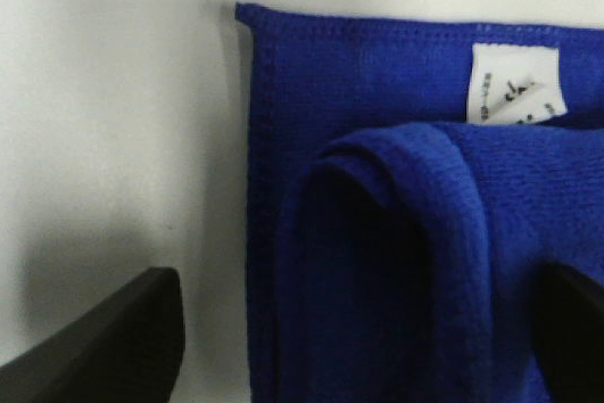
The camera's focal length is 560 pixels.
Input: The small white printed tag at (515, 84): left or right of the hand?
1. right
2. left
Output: 1.
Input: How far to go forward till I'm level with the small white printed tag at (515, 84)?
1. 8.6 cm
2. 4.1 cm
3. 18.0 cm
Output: 2.
